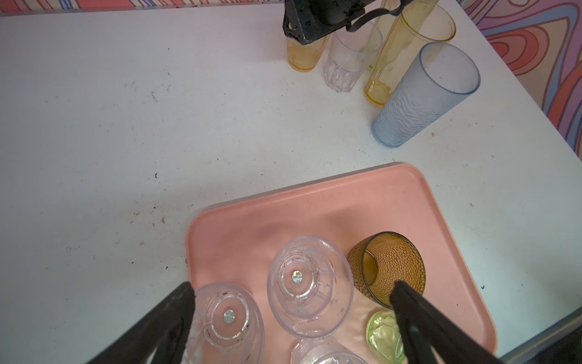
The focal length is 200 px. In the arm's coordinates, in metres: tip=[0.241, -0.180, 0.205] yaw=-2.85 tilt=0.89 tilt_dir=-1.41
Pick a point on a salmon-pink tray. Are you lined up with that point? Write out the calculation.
Salmon-pink tray: pixel (409, 201)
Spot straight below the gripper: (272, 285)
Offset right in the picture ≈ 0.229 m
Offset up in the picture ≈ 0.111 m
Picture right, in the arm's axes = (cos(yaw), sin(yaw)) = (cos(-2.85), sin(-2.85)) = (-0.958, -0.287)
Picture up, in the arm's axes = (-sin(yaw), cos(yaw)) = (0.287, -0.958)
Move = offset right × picture right + offset up × picture up = 0.229 × (-0.958, -0.287) + 0.111 × (0.287, -0.958) = (-0.188, -0.172) m
Goal = tip + move = (0.241, -0.180) + (-0.188, -0.172) = (0.053, -0.352) m
Length of the move = √((-0.188)² + (-0.172)²) = 0.255 m
Lined up (within 0.02 m)? 0.255 ≥ 0.02, so no
